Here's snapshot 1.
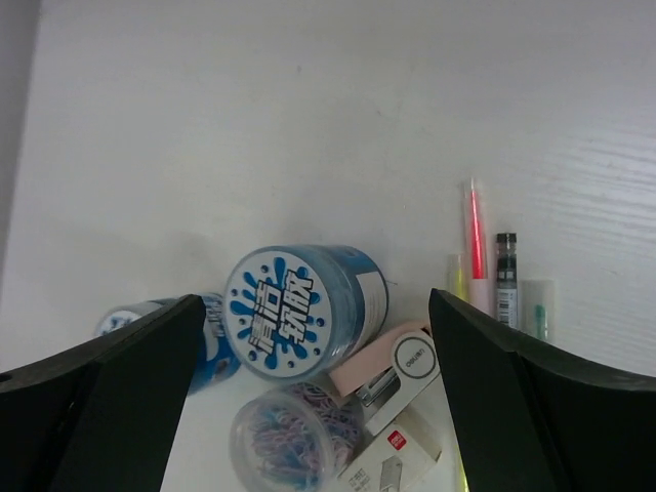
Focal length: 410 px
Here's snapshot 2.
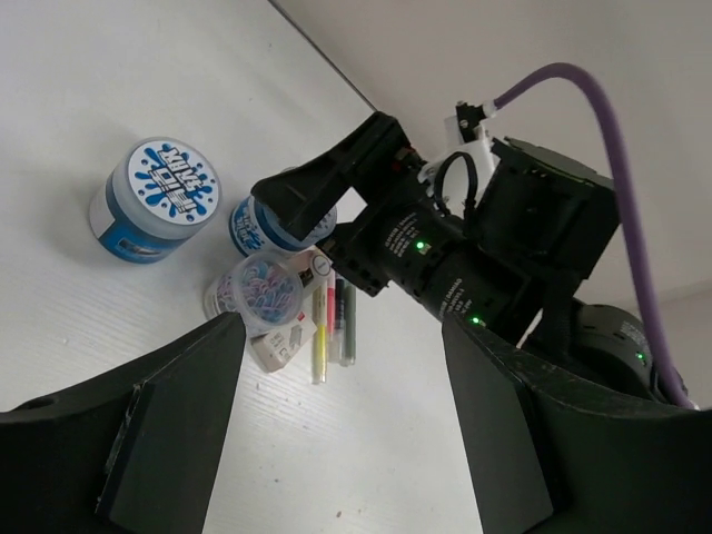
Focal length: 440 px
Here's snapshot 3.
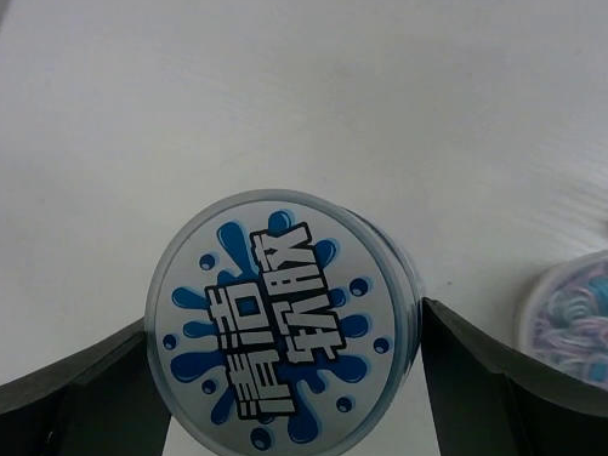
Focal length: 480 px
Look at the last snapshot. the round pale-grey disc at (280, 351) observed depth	10.7 cm
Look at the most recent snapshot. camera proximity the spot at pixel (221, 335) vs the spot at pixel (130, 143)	the spot at pixel (221, 335)
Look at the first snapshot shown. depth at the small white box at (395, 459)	22.0 cm
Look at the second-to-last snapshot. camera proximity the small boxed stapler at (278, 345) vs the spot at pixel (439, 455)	the small boxed stapler at (278, 345)
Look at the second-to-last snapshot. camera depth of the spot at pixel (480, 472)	10.6 cm
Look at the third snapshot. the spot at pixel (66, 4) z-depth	31.6 cm
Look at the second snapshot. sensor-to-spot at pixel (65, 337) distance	26.4 cm
